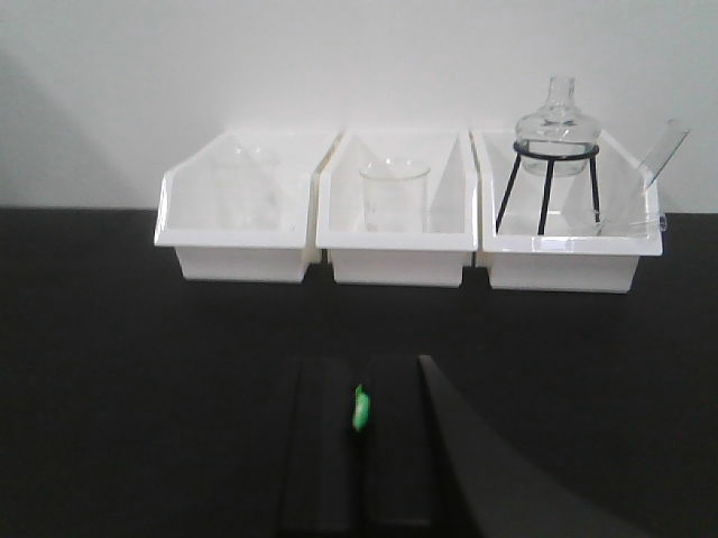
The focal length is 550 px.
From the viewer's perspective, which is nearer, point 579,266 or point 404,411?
point 404,411

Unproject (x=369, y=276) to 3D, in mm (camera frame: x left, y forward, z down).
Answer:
(-7, 564, 25)

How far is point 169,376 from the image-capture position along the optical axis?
450 millimetres

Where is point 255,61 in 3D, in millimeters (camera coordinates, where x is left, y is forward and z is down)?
(133, 690, -235)

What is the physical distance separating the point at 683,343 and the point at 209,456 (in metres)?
0.38

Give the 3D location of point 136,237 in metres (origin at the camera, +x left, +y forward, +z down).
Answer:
(0.285, 0.704, -0.019)

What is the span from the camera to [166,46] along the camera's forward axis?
696mm

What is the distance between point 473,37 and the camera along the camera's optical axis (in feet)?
2.13

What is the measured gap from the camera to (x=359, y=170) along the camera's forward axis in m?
0.59

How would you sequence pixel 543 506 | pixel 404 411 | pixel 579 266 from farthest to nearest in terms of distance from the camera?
1. pixel 579 266
2. pixel 404 411
3. pixel 543 506

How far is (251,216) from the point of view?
66.8 centimetres

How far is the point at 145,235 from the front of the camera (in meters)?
0.71

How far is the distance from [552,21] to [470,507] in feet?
2.18

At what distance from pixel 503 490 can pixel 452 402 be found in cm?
2.6

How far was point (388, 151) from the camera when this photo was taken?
706mm

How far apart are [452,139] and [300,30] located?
0.739ft

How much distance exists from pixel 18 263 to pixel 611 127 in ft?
2.34

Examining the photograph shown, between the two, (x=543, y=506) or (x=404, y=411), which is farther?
(x=404, y=411)

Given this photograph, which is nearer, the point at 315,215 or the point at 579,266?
the point at 579,266

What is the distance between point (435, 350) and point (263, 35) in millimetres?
441

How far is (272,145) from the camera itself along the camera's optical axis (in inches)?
28.32

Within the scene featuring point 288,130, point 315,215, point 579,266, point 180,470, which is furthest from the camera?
point 288,130

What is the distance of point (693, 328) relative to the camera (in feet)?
1.57
